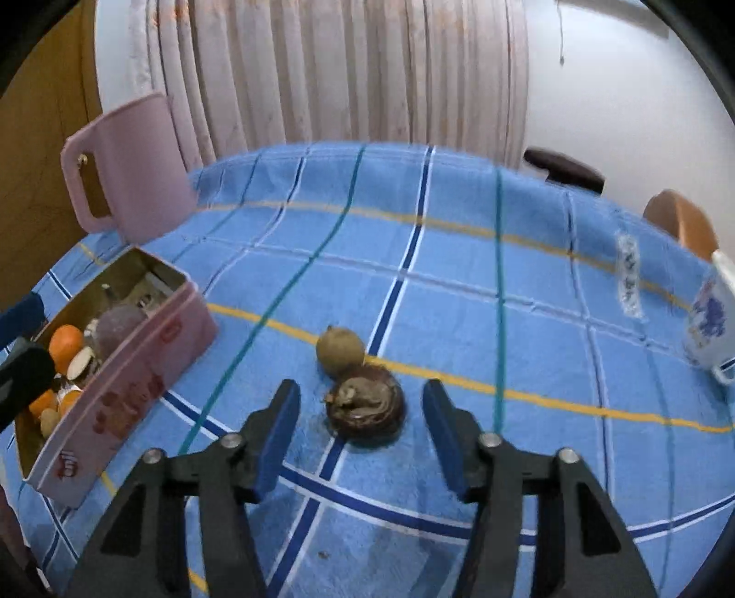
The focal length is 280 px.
Depth of the surface at (x=449, y=89) from the viewer? Round it. Write numbers in words. Answer: one hundred thirteen centimetres
Could you work out the distance between the surface at (x=449, y=89) and the surface at (x=340, y=272)? Round it. Write numbers in words. Answer: one hundred sixty-one centimetres
What's the range from the camera to the surface at (x=370, y=515)? Round it. Write numbers in words. Answer: ten centimetres
What is the distance between the surface at (x=271, y=329) and the surface at (x=362, y=91), measured point to point? Round it. Write numbers in words. Answer: one hundred twenty-five centimetres
Compute the depth of the surface at (x=448, y=258) in camera coordinates. Round it. Write numbers in words. Answer: twenty-two centimetres
Find the distance between the surface at (x=448, y=258) and the surface at (x=220, y=238). Round it. Write numbers in words. Answer: twenty-four centimetres
how far away is the surface at (x=220, y=238) from the camera in this shot
Round it. Write numbers in words. Answer: twenty-eight centimetres
